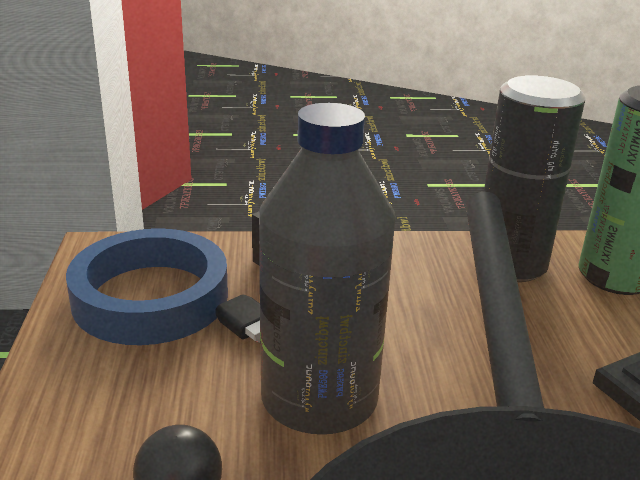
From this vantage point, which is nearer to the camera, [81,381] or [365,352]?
[365,352]

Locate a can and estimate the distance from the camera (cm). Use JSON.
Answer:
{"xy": [533, 164], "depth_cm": 47.0}

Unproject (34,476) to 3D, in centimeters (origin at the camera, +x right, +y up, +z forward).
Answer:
(-13.7, -11.4, 35.6)

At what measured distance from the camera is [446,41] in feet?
9.12

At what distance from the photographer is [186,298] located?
447 mm

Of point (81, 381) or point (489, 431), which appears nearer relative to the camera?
point (489, 431)

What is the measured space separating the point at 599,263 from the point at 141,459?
333 mm

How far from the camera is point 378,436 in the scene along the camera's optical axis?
32.4 centimetres

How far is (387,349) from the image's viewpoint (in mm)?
449

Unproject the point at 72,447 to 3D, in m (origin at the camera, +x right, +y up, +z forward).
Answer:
(-0.124, -0.104, 0.373)

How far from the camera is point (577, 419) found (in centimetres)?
33.9

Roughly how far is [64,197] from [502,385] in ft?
4.08

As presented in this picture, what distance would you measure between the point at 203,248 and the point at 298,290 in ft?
0.56

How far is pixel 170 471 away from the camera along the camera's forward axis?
31.8cm

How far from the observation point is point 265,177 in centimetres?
217.8

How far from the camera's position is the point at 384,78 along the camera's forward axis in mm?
2948

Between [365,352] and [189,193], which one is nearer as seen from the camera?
[365,352]

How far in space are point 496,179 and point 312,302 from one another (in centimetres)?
20.1
